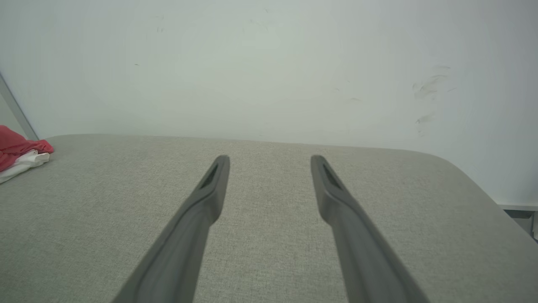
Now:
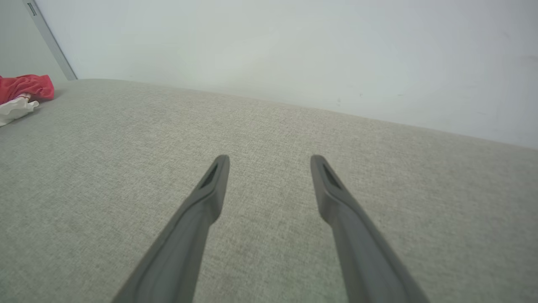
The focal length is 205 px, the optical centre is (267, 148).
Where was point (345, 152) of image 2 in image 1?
[251, 160]
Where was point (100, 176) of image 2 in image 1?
[122, 188]
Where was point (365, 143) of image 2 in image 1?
[262, 155]
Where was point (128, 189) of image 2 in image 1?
[142, 191]
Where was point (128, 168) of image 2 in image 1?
[137, 183]
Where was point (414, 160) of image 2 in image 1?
[283, 159]
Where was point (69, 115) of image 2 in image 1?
[75, 162]
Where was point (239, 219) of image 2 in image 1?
hidden
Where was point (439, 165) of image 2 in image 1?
[294, 159]
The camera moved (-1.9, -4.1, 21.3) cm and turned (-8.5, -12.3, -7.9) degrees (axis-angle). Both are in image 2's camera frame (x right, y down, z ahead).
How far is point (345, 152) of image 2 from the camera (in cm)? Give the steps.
Match in image 1: (251, 160)
Lens distortion: small
Corrected for the turn = (251, 160) rotated by (8.5, 12.3, 7.9) degrees = (296, 130)
Parallax in x = 296 − 345 = -49 px
Pixels from centre = 296 − 267 = 29 px
Depth = (focal length × move right − pixels from centre × move ahead) ÷ parallax = (205 × (-1.9) − 29 × 21.3) ÷ (-49) = (-389.5 − 617.7) ÷ (-49) = -1007.2 ÷ (-49) = 20.6 cm
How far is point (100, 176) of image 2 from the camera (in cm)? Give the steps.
Match in image 1: (122, 188)
Lens distortion: small
Corrected for the turn = (122, 188) rotated by (8.5, 12.3, 7.9) degrees = (180, 139)
Parallax in x = 180 − 100 = 80 px
Pixels from centre = 180 − 267 = -87 px
Depth = (focal length × move right − pixels from centre × move ahead) ÷ parallax = (205 × (-1.9) − (-87) × 21.3) ÷ 80 = (-389.5 − (-1853.1)) ÷ 80 = 1463.6 ÷ 80 = 18.3 cm
